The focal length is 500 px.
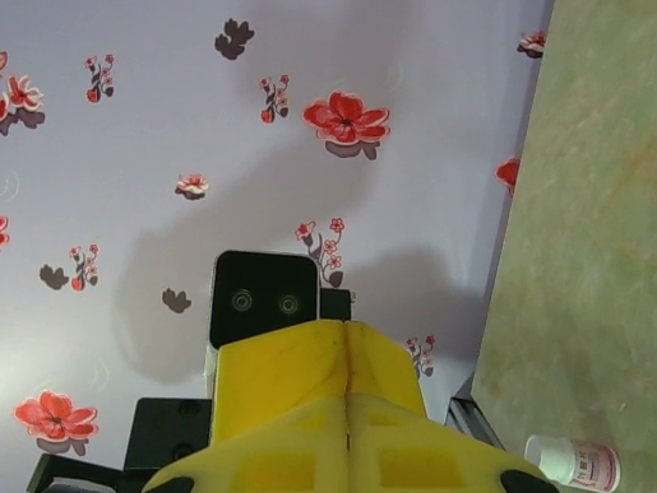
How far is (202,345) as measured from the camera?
71.0 centimetres

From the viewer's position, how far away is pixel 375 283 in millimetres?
692

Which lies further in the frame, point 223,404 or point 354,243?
point 354,243

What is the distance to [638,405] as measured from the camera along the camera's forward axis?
0.30 metres

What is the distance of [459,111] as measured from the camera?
670 mm

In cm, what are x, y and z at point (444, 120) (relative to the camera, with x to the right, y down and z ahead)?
(15.9, -17.3, 67.1)

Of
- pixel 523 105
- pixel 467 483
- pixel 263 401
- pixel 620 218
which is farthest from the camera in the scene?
pixel 523 105

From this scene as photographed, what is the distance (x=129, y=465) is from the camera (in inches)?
5.78

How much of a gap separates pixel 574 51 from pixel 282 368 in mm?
519

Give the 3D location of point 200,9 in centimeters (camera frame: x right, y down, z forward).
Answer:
(-17.6, -32.7, 67.0)

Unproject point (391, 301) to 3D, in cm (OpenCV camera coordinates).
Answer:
(8.7, 7.6, 69.3)

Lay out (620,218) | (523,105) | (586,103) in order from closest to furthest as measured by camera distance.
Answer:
(620,218)
(586,103)
(523,105)

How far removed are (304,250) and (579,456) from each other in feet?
1.46

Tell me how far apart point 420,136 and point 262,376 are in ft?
2.01

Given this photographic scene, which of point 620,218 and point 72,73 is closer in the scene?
point 620,218

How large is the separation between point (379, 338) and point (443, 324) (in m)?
0.61

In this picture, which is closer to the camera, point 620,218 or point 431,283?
point 620,218

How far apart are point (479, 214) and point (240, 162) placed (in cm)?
33.7

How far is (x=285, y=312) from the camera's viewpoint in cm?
19.6

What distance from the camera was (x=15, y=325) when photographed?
714 mm

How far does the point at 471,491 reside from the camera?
0.200ft

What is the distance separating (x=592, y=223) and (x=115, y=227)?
1.955ft

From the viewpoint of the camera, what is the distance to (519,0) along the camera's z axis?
0.65 m
